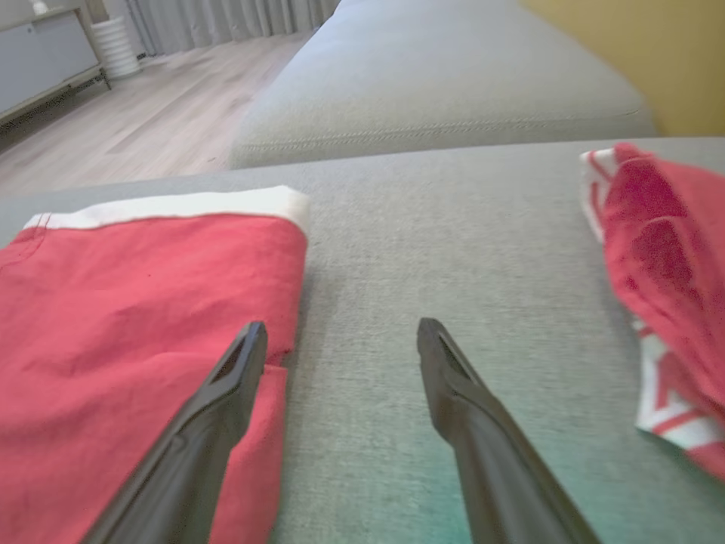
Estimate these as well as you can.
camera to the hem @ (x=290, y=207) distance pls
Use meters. around 0.172 meters
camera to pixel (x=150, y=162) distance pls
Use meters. around 1.394 meters
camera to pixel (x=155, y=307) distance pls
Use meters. around 0.138 meters
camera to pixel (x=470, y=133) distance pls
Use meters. around 0.467 meters
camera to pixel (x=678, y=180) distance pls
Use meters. around 0.143 meters
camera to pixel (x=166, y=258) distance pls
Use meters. around 0.160 meters
